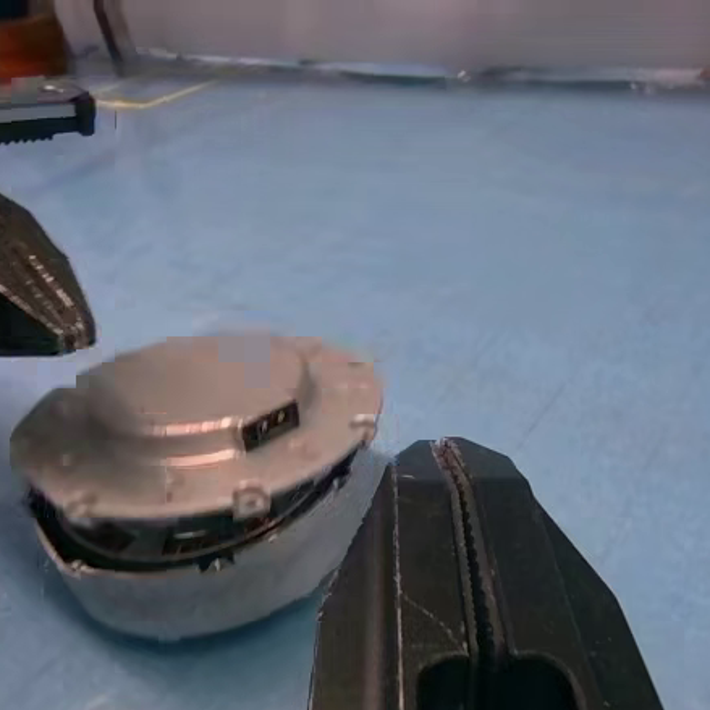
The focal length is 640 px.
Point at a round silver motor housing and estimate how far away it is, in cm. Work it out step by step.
Pixel: (202, 473)
Endpoints: (41, 541), (376, 418)
Size in pixels = √((376 - 41)² + (541 - 418)²) = 357 px
Physical size ≈ 9.0 cm
Distance from the camera = focal length × physical size / size in pixels = 640 × 9.0 / 357 = 16.1 cm
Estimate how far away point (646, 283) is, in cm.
28.2
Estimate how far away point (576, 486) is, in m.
0.197
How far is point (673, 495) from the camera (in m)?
0.190
